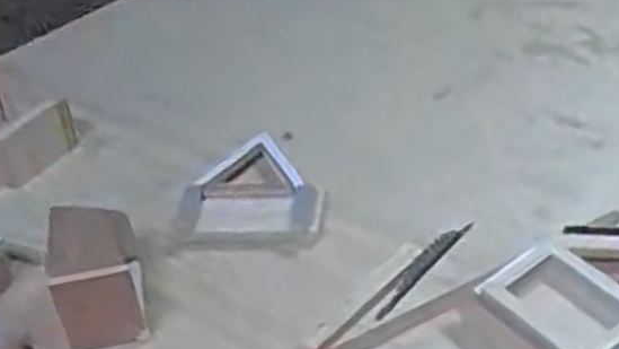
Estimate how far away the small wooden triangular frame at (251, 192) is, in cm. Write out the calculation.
Endpoints: (181, 196), (325, 196)
Actual span: about 14.6 cm
Apparent span = 325 - 181 = 144 px
Focal length: about 850 px
Distance from the camera = focal length * actual span / apparent span = 850 * 14.6 / 144 = 86.2 cm
